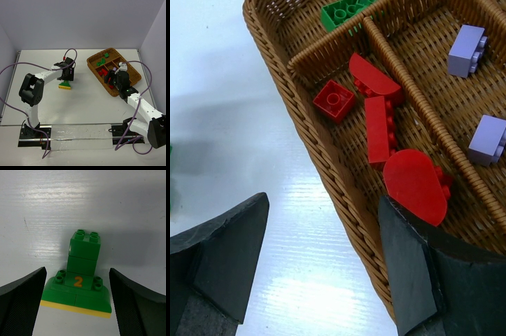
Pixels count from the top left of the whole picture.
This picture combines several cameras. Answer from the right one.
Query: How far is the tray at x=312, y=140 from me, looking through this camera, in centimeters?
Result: 24.6 centimeters.
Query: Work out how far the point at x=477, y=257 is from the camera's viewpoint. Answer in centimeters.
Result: 6.8 centimeters.
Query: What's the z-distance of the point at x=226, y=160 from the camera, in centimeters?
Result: 34.1 centimeters.
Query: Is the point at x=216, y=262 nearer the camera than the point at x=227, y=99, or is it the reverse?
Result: The point at x=216, y=262.
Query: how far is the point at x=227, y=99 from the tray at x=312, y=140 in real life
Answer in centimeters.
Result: 18.0 centimeters.
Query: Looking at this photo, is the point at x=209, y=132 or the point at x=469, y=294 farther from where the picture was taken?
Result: The point at x=209, y=132.
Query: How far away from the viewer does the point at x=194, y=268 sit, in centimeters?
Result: 7.3 centimeters.
